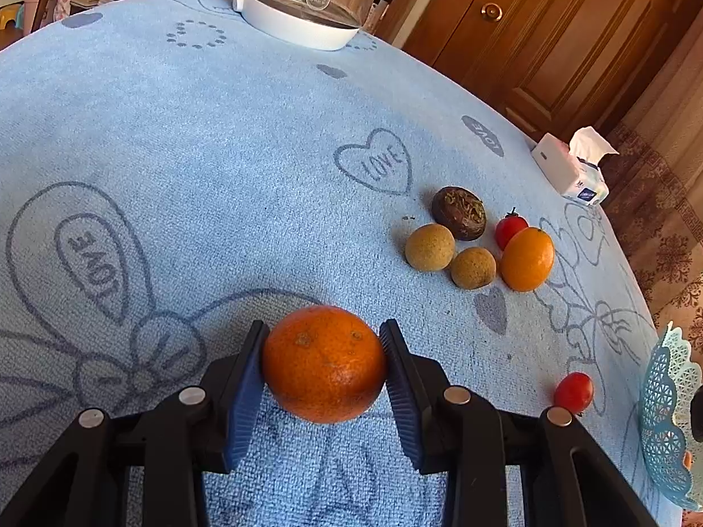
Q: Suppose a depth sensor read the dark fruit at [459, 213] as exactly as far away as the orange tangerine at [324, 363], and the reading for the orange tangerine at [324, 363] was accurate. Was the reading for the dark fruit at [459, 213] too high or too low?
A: Too low.
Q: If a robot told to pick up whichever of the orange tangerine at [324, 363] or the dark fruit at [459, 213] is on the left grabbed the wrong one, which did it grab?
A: The dark fruit.
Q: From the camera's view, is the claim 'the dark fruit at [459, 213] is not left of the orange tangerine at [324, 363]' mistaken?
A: No.
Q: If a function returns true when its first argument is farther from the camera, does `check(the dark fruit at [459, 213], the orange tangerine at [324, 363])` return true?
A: Yes.
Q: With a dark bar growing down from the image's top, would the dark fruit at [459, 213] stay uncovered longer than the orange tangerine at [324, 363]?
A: No.
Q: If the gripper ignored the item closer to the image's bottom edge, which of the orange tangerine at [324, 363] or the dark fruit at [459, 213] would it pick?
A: The dark fruit.
